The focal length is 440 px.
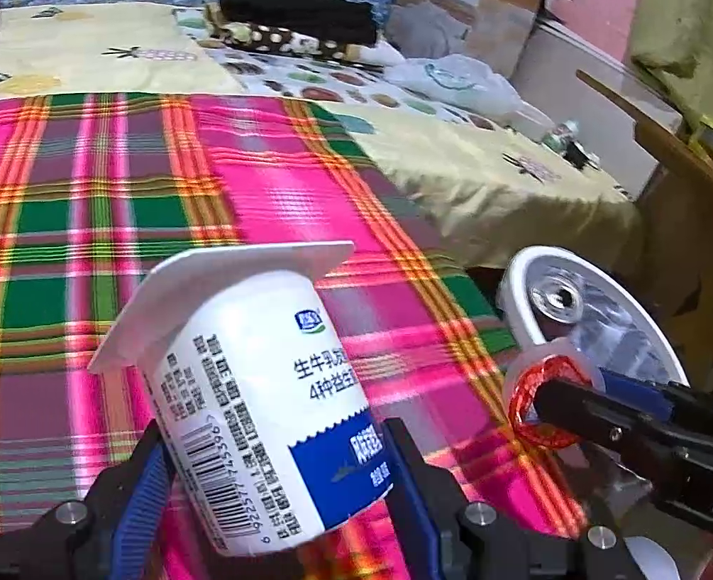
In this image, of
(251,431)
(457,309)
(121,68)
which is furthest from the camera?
(121,68)

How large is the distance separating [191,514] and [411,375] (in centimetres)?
13.1

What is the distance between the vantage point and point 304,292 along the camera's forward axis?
0.097 metres

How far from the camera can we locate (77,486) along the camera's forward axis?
12.4cm

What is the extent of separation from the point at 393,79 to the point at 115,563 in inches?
45.30

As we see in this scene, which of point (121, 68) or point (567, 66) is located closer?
point (121, 68)

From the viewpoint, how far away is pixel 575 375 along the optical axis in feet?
0.542

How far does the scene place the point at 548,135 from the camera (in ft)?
3.867

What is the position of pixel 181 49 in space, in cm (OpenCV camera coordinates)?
(-35.3, -53.4, 79.5)

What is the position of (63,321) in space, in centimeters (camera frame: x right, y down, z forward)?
(-13.6, 1.3, 17.1)

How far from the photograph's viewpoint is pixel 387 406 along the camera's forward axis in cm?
20.7

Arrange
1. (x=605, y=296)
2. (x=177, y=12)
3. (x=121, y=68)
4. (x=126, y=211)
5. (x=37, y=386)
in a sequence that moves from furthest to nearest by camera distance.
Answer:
(x=177, y=12), (x=121, y=68), (x=605, y=296), (x=126, y=211), (x=37, y=386)

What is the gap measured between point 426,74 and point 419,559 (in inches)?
45.23

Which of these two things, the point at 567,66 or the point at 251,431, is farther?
the point at 567,66

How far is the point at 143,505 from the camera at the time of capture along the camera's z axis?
2.98 inches

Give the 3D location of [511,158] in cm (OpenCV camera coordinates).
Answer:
(34.9, -28.5, 89.1)

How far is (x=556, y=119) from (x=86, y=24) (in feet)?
4.616

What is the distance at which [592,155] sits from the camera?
115.5cm

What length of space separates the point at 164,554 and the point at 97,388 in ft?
0.248

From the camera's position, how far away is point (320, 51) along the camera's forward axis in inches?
39.18

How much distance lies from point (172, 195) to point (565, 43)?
1432 millimetres

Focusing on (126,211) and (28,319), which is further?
(126,211)

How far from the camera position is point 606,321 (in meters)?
0.429
